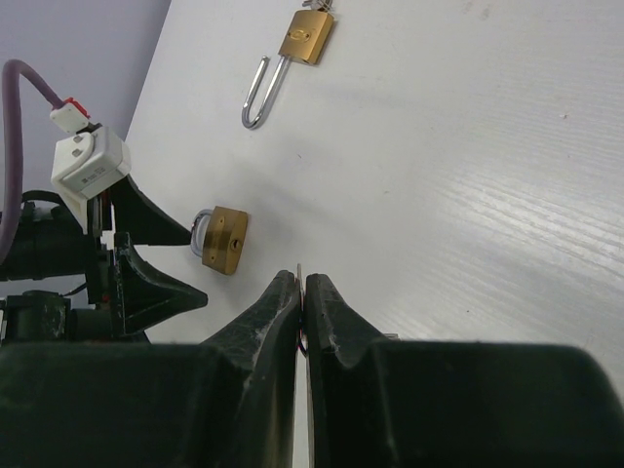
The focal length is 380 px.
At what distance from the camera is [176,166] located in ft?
1.756

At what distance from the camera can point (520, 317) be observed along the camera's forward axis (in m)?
0.204

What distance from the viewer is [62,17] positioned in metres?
0.632

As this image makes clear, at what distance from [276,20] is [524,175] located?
332mm

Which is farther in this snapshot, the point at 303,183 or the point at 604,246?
the point at 303,183

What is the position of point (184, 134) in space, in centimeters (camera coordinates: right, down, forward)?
(-17.5, -13.6, 53.7)

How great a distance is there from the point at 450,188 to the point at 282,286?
0.545 ft

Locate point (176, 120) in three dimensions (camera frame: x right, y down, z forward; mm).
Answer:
(-196, -164, 564)

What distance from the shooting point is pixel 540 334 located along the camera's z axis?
19.6 cm

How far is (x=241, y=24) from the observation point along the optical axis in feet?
1.579

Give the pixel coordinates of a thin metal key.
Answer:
(300, 276)

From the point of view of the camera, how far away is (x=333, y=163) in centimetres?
32.2

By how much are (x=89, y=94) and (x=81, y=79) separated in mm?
26

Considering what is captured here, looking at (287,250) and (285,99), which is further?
(285,99)

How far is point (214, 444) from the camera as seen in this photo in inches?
1.11

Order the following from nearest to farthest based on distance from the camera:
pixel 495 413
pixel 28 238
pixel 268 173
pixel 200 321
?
pixel 495 413, pixel 28 238, pixel 268 173, pixel 200 321

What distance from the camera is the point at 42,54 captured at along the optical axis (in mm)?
634

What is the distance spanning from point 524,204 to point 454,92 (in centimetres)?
9.2
